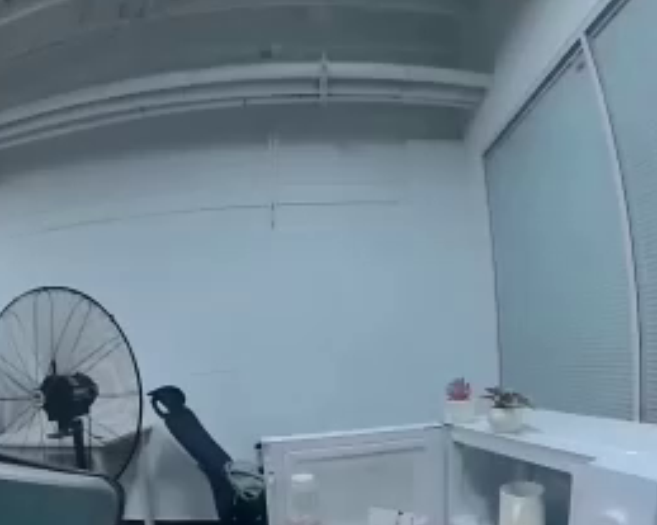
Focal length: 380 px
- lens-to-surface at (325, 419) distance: 2.14m
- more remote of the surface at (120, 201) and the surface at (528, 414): the surface at (120, 201)
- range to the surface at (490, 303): 2.26m
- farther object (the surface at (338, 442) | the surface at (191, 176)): the surface at (191, 176)
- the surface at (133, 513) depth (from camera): 2.01m
